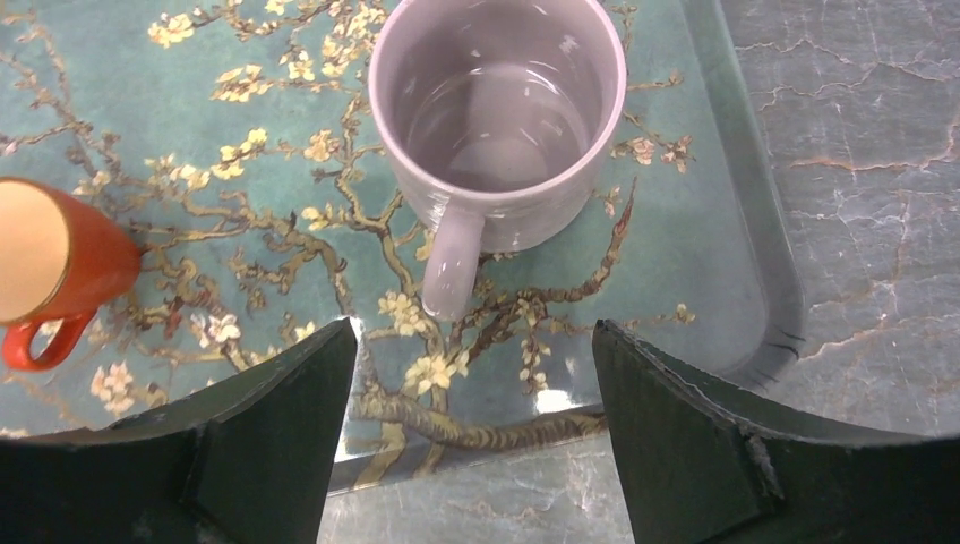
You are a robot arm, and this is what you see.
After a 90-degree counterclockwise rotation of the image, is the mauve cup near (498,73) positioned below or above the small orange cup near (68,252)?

Above

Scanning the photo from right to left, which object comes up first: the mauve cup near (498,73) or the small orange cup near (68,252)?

The mauve cup

